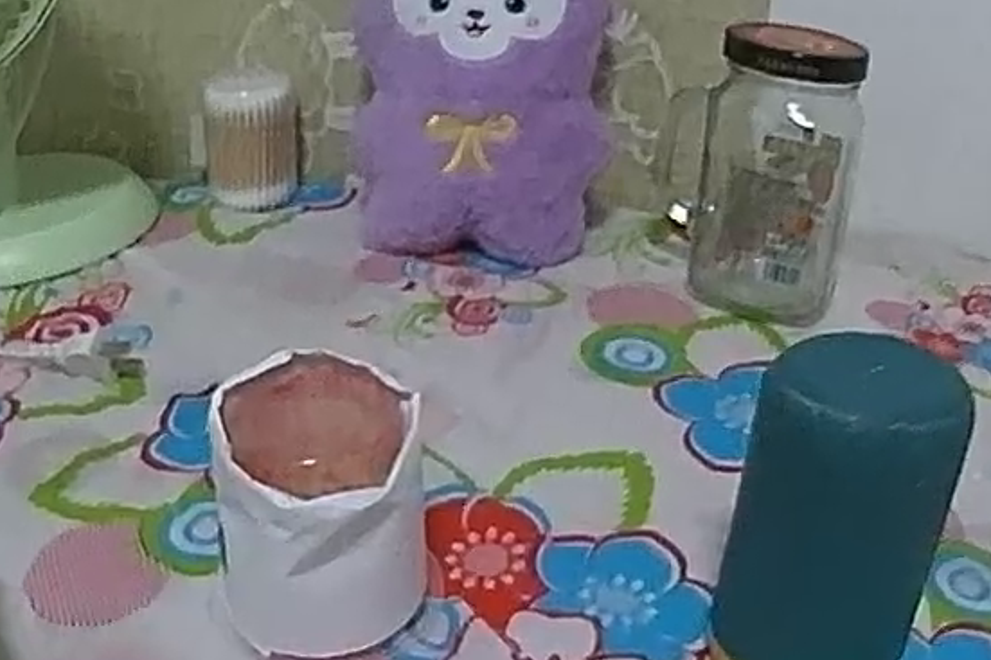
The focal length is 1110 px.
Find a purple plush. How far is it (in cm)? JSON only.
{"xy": [486, 2], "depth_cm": 53.3}
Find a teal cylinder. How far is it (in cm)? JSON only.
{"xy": [866, 416], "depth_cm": 27.0}
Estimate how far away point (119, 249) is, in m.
0.599
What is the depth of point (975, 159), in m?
0.608
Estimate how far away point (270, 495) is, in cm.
30.0
